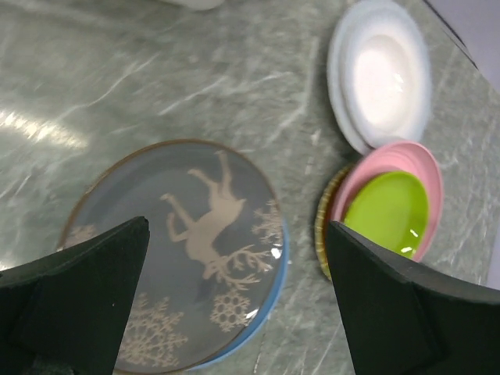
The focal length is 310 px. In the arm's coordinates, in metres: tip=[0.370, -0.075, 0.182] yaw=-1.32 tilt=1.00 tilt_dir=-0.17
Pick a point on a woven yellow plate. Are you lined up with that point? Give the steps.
Woven yellow plate: pixel (322, 220)
Where the gripper would land if lowered vertically: (159, 209)
Error right in the image ≈ 0.198 m
Error up in the image ≈ -0.020 m
Image right, in the arm's axes = (cos(yaw), sin(yaw)) = (cos(-1.32), sin(-1.32)) = (0.248, -0.969)
Image up, in the arm's axes = (-sin(yaw), cos(yaw)) = (0.969, 0.248)
Move = error right * image right + error up * image up = 0.198 * (0.248, -0.969) + (-0.020) * (0.969, 0.248) = (0.030, -0.197) m
Target = tip + move = (0.370, -0.075) + (0.030, -0.197) = (0.400, -0.272) m
Length of the move = sqrt(0.030^2 + (-0.197)^2) = 0.199 m
Lined up (within 0.02 m)? 0.199 >= 0.02, so no
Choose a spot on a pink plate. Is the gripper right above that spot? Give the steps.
Pink plate: pixel (408, 156)
Where the gripper would land if lowered vertically: (159, 209)
Error right in the image ≈ 0.312 m
Error up in the image ≈ 0.061 m
Image right, in the arm's axes = (cos(yaw), sin(yaw)) = (cos(-1.32), sin(-1.32)) = (0.248, -0.969)
Image up, in the arm's axes = (-sin(yaw), cos(yaw)) = (0.969, 0.248)
Move = error right * image right + error up * image up = 0.312 * (0.248, -0.969) + 0.061 * (0.969, 0.248) = (0.136, -0.287) m
Target = tip + move = (0.370, -0.075) + (0.136, -0.287) = (0.506, -0.362) m
Length of the move = sqrt(0.136^2 + (-0.287)^2) = 0.318 m
Lined up (within 0.02 m)? 0.318 >= 0.02, so no
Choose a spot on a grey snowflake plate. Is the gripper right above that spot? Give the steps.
Grey snowflake plate: pixel (208, 206)
Where the gripper would land if lowered vertically: (159, 209)
Error right in the image ≈ 0.049 m
Error up in the image ≈ 0.001 m
Image right, in the arm's axes = (cos(yaw), sin(yaw)) = (cos(-1.32), sin(-1.32)) = (0.248, -0.969)
Image up, in the arm's axes = (-sin(yaw), cos(yaw)) = (0.969, 0.248)
Move = error right * image right + error up * image up = 0.049 * (0.248, -0.969) + 0.001 * (0.969, 0.248) = (0.013, -0.047) m
Target = tip + move = (0.370, -0.075) + (0.013, -0.047) = (0.383, -0.122) m
Length of the move = sqrt(0.013^2 + (-0.047)^2) = 0.049 m
Lined up (within 0.02 m)? 0.049 >= 0.02, so no
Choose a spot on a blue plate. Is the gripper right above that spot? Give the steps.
Blue plate: pixel (255, 324)
Where the gripper would land if lowered vertically: (159, 209)
Error right in the image ≈ 0.107 m
Error up in the image ≈ -0.127 m
Image right, in the arm's axes = (cos(yaw), sin(yaw)) = (cos(-1.32), sin(-1.32)) = (0.248, -0.969)
Image up, in the arm's axes = (-sin(yaw), cos(yaw)) = (0.969, 0.248)
Move = error right * image right + error up * image up = 0.107 * (0.248, -0.969) + (-0.127) * (0.969, 0.248) = (-0.097, -0.135) m
Target = tip + move = (0.370, -0.075) + (-0.097, -0.135) = (0.273, -0.210) m
Length of the move = sqrt((-0.097)^2 + (-0.135)^2) = 0.166 m
Lined up (within 0.02 m)? 0.166 >= 0.02, so no
